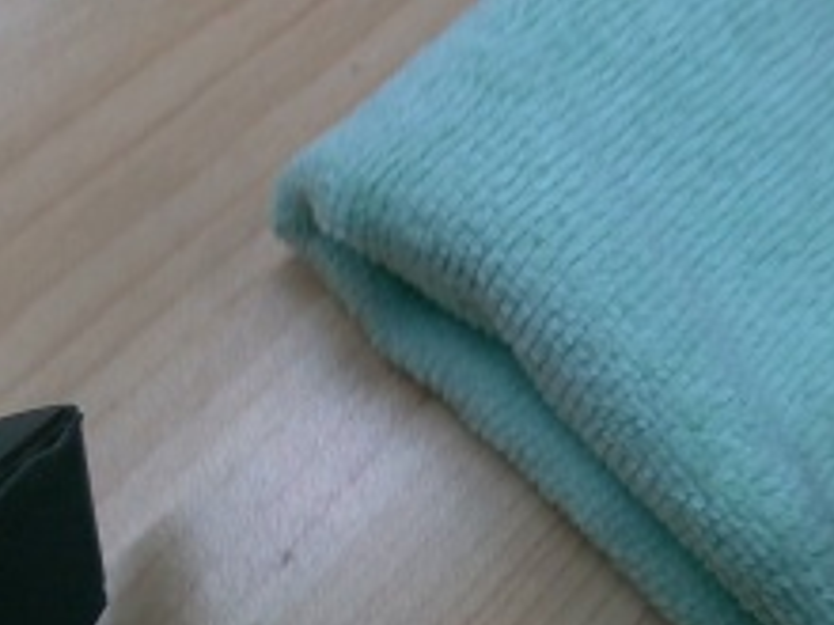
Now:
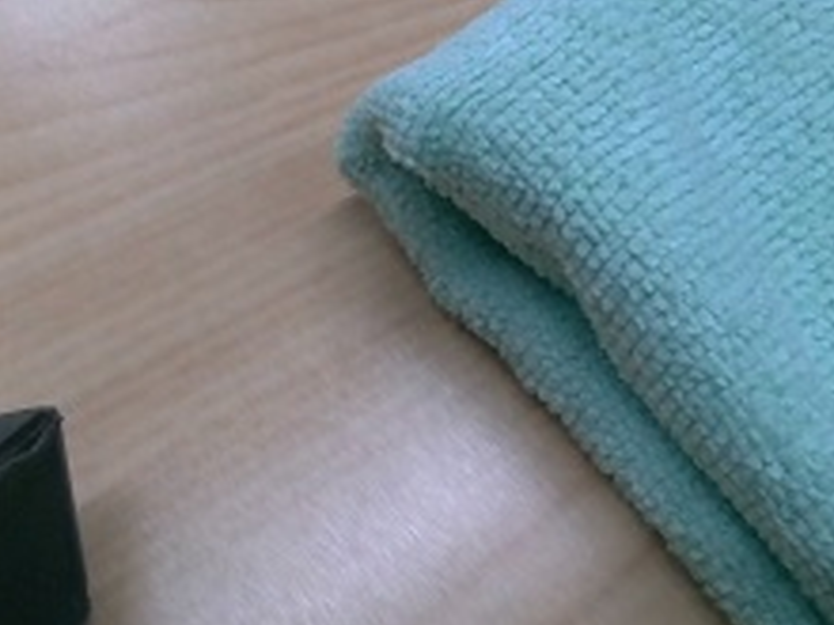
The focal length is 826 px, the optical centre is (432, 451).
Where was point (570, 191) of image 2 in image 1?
moved
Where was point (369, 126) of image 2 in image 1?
moved
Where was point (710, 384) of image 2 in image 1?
moved
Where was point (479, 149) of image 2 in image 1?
moved
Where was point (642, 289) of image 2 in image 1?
moved
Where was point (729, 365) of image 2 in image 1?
moved
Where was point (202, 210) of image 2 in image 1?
out of view
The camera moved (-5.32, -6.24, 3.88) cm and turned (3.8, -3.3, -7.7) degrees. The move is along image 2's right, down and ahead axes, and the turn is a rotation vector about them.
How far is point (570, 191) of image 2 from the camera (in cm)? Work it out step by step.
Same point in image 1: it moved, so can't triangulate
Depth by eye: about 8.4 cm
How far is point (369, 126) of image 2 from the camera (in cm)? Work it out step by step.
Same point in image 1: it moved, so can't triangulate
Depth by eye: about 9.3 cm
